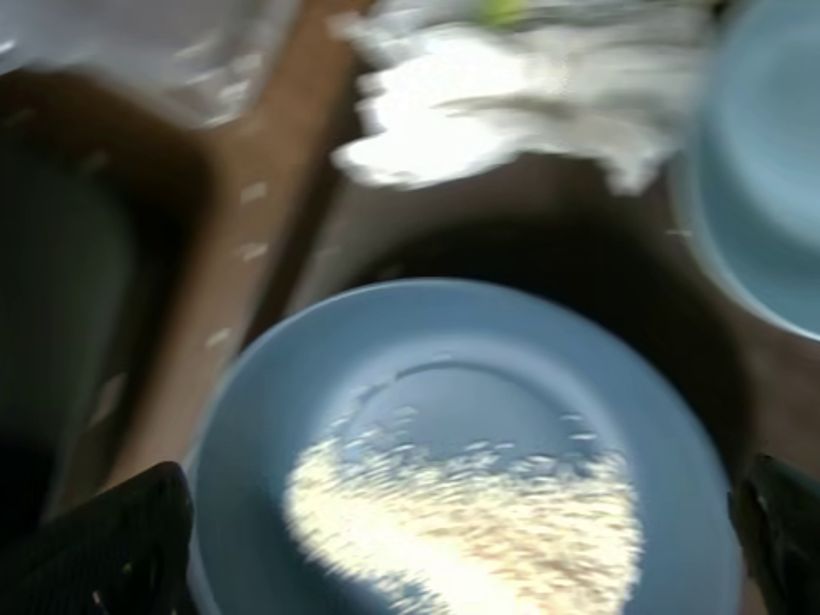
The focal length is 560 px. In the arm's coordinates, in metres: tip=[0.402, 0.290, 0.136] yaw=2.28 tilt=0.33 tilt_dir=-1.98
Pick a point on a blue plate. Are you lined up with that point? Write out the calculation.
Blue plate: pixel (465, 351)
Going straight down, the gripper lands at: (506, 346)
Error right in the picture: about -0.017 m
Error up in the picture: about -0.003 m
Picture right, in the arm's axes = (cos(yaw), sin(yaw)) = (cos(2.28), sin(2.28)) = (-0.651, 0.759)
Picture up, in the arm's axes = (-sin(yaw), cos(yaw)) = (-0.759, -0.651)
Move = error right * picture right + error up * picture up = -0.017 * (-0.651, 0.759) + (-0.003) * (-0.759, -0.651) = (0.013, -0.011) m
Goal = tip + move = (0.402, 0.290) + (0.013, -0.011) = (0.415, 0.279) m
Length of the move = sqrt(0.013^2 + (-0.011)^2) = 0.017 m
Lined up (within 0.02 m)? 0.017 < 0.02, so yes
